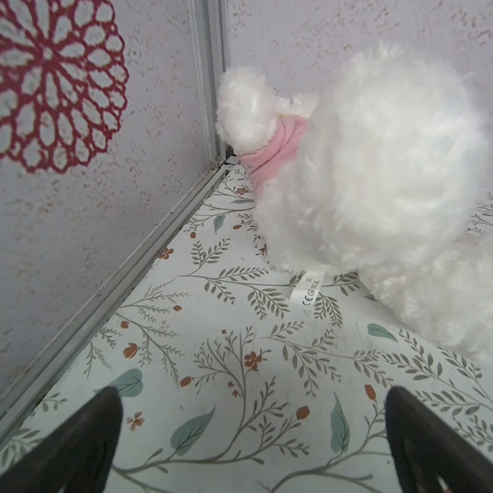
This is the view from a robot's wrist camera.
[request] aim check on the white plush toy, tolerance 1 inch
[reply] No
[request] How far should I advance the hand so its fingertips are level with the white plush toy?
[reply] 1.0 inches in the pointing direction.
